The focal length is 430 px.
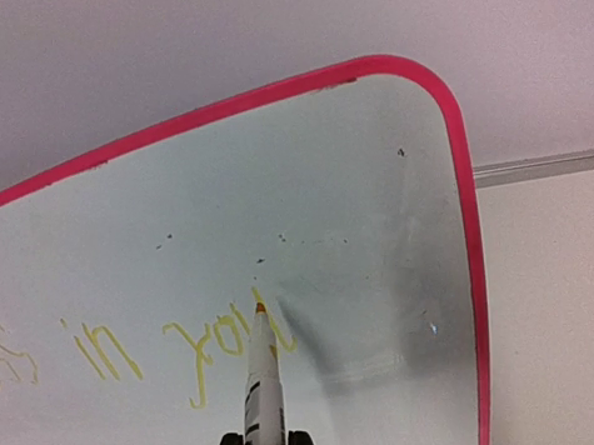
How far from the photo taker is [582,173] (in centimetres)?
43.5

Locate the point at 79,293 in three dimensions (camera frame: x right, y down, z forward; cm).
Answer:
(-9.6, 3.1, 17.2)

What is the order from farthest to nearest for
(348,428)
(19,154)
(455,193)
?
1. (19,154)
2. (348,428)
3. (455,193)

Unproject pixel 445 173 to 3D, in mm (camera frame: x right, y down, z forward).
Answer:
(50, -17, 138)

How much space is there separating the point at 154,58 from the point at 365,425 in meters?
0.436

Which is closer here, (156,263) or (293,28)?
(156,263)

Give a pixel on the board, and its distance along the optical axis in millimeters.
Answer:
[377, 179], 141 millimeters

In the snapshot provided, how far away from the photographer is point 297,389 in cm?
17.9

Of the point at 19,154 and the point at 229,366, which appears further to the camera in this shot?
the point at 19,154

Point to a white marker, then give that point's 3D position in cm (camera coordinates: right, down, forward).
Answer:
(263, 386), at (-0.9, 4.3, 10.8)

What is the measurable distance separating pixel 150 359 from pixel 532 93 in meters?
0.469

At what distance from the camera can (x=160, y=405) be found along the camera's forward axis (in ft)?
0.633

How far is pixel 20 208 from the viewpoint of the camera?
0.158 meters

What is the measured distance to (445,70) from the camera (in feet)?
1.414

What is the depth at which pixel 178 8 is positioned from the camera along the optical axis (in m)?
0.407

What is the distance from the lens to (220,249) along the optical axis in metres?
0.156

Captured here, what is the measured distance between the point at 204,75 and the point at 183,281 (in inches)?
14.32

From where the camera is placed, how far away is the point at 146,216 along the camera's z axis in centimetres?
15.4

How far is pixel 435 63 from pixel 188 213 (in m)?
0.372
